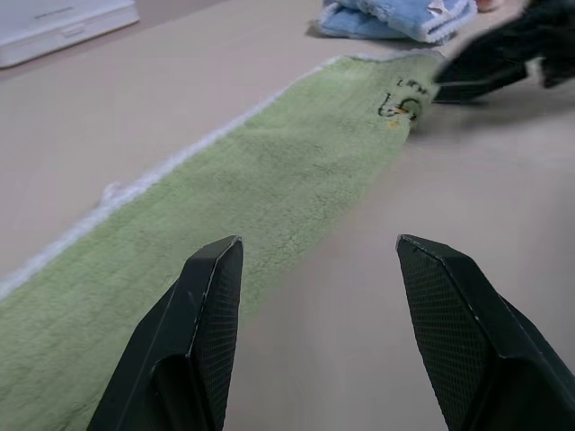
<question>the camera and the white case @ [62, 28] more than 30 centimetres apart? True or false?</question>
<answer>True.</answer>
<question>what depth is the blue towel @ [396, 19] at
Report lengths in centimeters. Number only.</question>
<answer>35.4</answer>
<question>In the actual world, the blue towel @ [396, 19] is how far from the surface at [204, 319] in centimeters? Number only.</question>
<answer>38.3</answer>
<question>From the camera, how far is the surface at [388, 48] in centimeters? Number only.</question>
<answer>35.4</answer>
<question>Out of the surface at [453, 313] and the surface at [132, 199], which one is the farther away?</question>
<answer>surface at [132, 199]</answer>
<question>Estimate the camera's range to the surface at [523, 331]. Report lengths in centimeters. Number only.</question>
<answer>6.1</answer>
